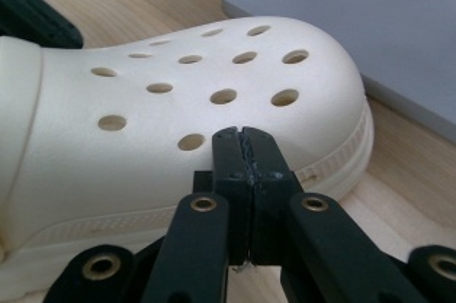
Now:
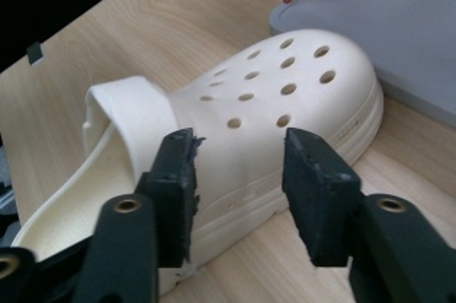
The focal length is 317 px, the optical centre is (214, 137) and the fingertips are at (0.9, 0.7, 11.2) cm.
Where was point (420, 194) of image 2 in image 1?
[395, 217]
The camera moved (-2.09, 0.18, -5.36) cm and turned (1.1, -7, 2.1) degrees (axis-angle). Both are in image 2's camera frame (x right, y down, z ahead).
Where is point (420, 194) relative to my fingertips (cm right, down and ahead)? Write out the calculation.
Same point in image 1: (395, 217)
Lens distortion: small
Corrected for the turn = (395, 217) rotated by (-1.1, 7, -2.1) degrees = (455, 223)
Disparity in x = 455 - 420 = 35 px
Pixels from centre = 455 - 214 = 241 px
Depth = (focal length × move right - pixels from centre × move ahead) / disparity = (317 × (-2.09) - 241 × (-5.36)) / 35 = (-662.53 - (-1291.76)) / 35 = 629.23 / 35 = 18.0 cm
Right of the camera ≈ 11.9 cm
Down from the camera ≈ 3.3 cm
Offset = (right, down, depth) - fingertips = (11.9, 3.3, 18.0) - (0.9, 0.7, 11.2) = (11.0, 2.6, 6.8) cm
Between the fingers? no
